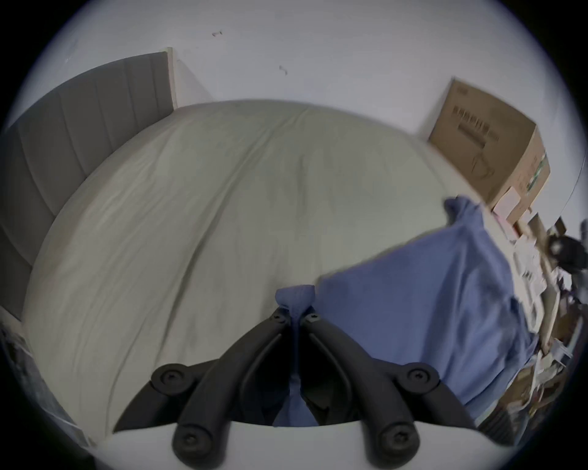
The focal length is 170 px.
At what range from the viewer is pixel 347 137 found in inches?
16.80

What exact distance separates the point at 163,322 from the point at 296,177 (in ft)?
0.861

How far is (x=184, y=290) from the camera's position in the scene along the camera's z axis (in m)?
0.142

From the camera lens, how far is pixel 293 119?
47.7cm

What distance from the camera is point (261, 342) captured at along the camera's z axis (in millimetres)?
67

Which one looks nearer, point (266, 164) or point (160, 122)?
point (266, 164)

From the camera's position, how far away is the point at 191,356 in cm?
10.8

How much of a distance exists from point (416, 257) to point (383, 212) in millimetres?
86

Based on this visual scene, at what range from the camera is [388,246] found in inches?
8.20

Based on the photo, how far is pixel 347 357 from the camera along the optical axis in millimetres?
56

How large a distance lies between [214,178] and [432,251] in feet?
1.156

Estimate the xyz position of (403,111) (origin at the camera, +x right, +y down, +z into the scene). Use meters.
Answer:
(0.613, -0.697, 0.683)

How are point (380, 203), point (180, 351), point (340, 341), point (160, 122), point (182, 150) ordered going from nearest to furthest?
point (340, 341)
point (180, 351)
point (380, 203)
point (182, 150)
point (160, 122)

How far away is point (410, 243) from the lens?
21.4 centimetres

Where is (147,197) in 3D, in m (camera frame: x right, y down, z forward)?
(-0.232, -0.061, 0.208)

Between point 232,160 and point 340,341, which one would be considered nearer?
point 340,341

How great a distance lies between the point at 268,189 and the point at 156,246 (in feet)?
0.545

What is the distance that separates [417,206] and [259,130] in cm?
40.3

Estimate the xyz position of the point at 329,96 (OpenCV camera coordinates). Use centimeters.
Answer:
(17.6, -69.7, 68.1)

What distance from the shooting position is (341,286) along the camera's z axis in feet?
0.539

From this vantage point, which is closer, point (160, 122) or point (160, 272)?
point (160, 272)

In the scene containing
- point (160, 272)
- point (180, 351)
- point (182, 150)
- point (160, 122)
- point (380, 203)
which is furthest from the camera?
point (160, 122)

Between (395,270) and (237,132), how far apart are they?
438 millimetres
